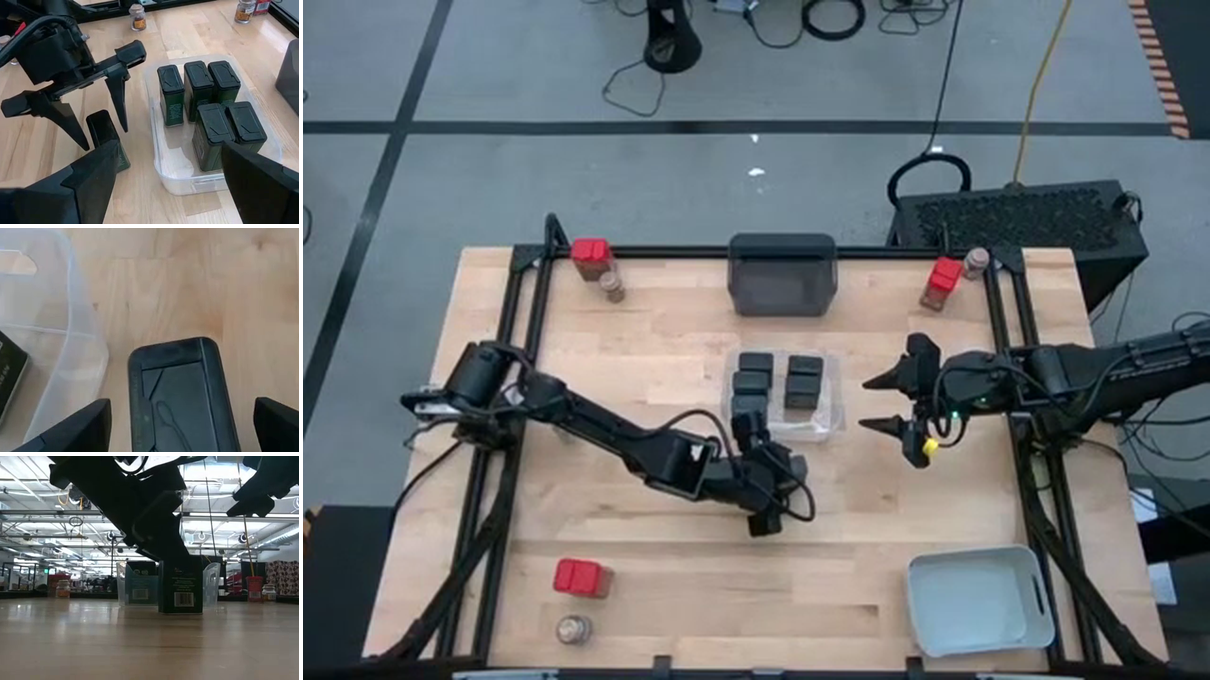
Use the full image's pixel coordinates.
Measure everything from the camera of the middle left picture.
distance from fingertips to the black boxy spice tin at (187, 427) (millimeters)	27
